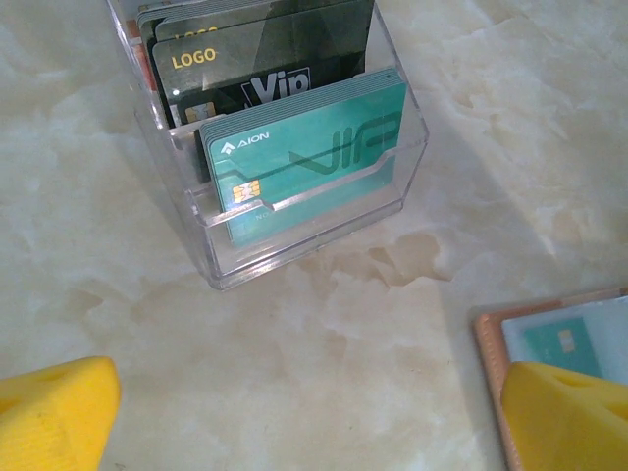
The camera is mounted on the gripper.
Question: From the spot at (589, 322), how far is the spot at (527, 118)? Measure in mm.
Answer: Roughly 127 mm.

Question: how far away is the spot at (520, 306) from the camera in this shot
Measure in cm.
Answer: The spot at (520, 306) sits about 20.3 cm away.

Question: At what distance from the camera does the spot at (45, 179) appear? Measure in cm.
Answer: 16.6 cm from the camera.

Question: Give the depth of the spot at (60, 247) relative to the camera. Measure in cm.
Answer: Approximately 16.0 cm.

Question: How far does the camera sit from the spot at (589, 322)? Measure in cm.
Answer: Somewhere near 20.4 cm.

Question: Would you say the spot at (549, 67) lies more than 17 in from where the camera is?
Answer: no

